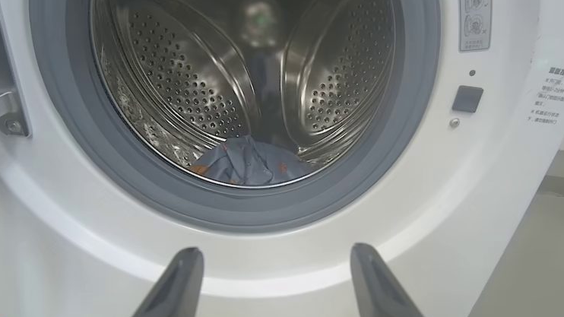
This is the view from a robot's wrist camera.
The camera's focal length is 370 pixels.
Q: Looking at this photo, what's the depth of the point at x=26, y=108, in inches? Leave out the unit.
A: 12.3
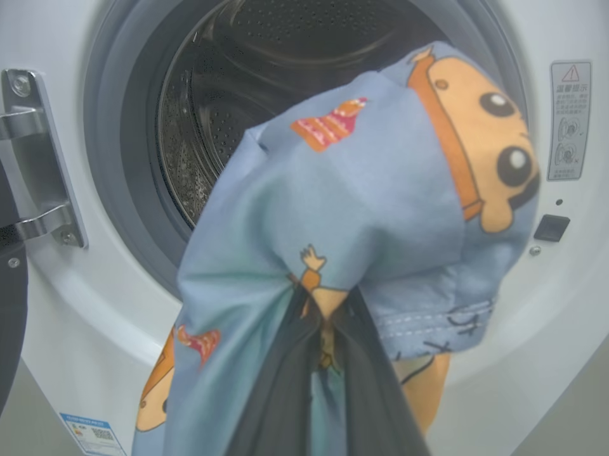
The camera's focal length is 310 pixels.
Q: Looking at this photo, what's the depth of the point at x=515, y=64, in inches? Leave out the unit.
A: 6.8
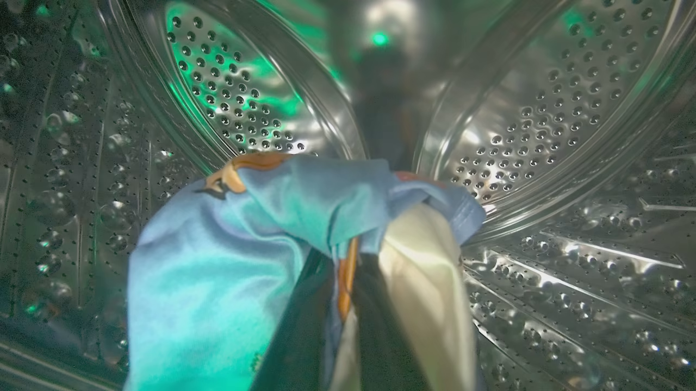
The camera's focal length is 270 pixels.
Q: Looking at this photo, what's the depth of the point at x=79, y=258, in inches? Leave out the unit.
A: 7.5
